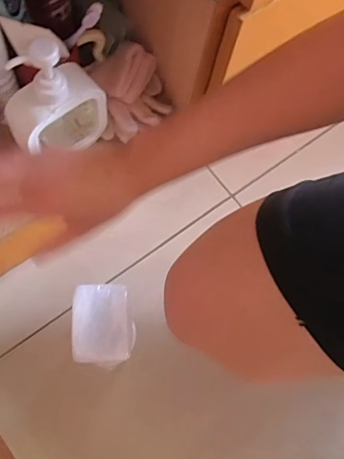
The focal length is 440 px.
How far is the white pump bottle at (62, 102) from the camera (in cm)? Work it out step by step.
Opposite edges: (38, 38), (37, 153)
Real size ≈ 13.2 cm
Size in the image = √((38 − 37)² + (153 − 38)²) = 115 px
Depth = focal length × real size ÷ size in the image = 440 × 13.2 ÷ 115 = 50.5 cm
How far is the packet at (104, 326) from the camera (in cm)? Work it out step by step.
Opposite edges: (106, 284), (107, 369)
Real size ≈ 8.8 cm
Size in the image = √((107 − 106)² + (369 − 284)²) = 85 px
Depth = focal length × real size ÷ size in the image = 440 × 8.8 ÷ 85 = 45.6 cm
